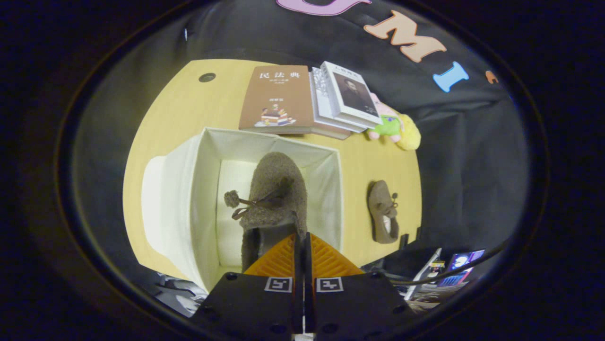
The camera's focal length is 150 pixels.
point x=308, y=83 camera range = 0.357 m
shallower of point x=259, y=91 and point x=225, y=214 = Point x=225, y=214
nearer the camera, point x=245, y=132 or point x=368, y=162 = Point x=245, y=132
